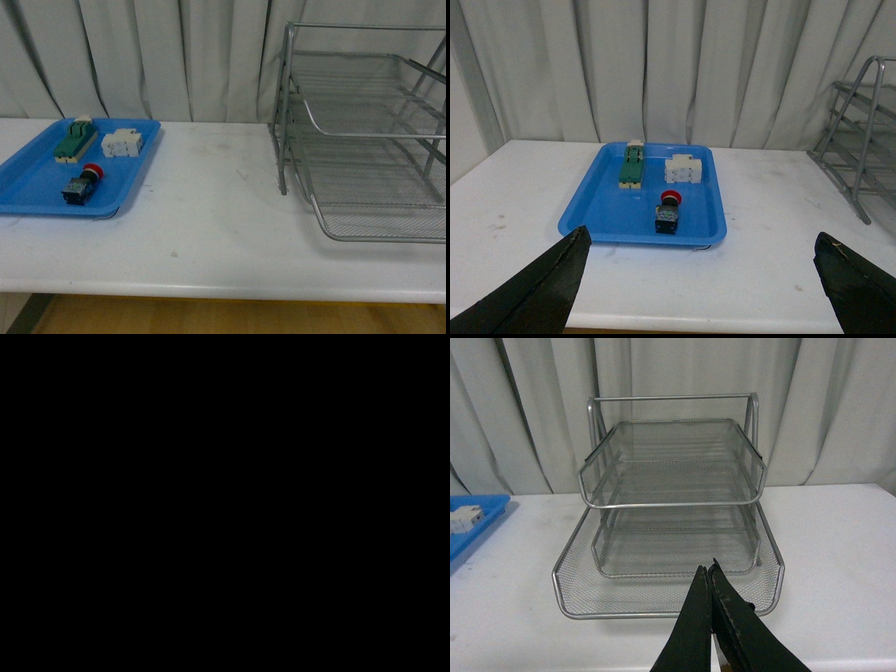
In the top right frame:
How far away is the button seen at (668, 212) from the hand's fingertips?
Roughly 35.9 centimetres.
